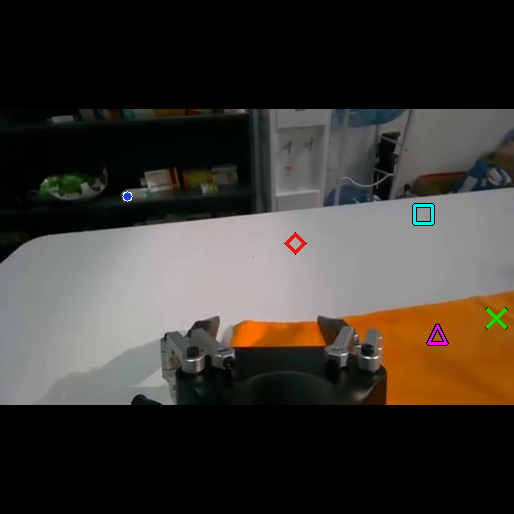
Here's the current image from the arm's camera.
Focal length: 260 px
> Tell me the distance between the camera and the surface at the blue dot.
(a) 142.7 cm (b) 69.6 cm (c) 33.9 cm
a
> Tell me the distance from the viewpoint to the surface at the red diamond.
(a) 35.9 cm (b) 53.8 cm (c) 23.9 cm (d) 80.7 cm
a
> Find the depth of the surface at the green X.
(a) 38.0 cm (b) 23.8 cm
b
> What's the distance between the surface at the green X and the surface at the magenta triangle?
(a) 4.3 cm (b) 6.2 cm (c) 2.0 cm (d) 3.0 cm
b
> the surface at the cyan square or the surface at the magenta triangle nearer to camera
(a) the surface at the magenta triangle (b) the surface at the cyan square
a
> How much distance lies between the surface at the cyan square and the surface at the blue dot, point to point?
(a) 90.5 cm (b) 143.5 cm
b
